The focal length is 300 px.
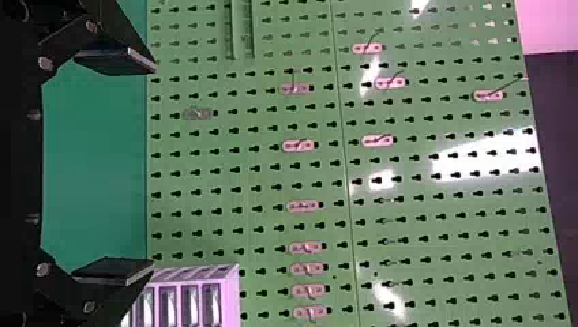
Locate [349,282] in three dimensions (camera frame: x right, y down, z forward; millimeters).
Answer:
(146, 279, 697)

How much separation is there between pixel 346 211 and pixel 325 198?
62 millimetres

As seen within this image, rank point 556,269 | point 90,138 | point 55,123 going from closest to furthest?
1. point 55,123
2. point 90,138
3. point 556,269

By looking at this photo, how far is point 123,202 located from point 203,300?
0.269m

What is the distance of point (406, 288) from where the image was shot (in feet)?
2.283

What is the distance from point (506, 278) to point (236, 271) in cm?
64.3

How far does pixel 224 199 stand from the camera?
0.723 metres

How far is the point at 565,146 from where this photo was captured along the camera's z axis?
0.878 metres

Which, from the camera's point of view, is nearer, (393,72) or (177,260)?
(177,260)

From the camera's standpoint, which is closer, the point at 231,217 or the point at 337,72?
the point at 231,217

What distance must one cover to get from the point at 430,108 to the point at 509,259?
41.4cm

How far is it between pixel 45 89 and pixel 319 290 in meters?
0.653

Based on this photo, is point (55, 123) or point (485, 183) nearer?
point (55, 123)

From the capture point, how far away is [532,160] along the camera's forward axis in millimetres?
734

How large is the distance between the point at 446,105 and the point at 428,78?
84 millimetres

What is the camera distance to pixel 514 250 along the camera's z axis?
0.706 m

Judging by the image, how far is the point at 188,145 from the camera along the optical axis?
740mm

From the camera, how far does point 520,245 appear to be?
2.323 feet

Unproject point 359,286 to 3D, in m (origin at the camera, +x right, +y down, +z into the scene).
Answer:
(0.169, 0.288, 0.696)

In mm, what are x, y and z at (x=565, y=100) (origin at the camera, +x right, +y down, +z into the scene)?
(852, -201, 898)

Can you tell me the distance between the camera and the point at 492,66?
0.767 meters

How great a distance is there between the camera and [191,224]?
715 millimetres

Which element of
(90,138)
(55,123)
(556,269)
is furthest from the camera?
(556,269)
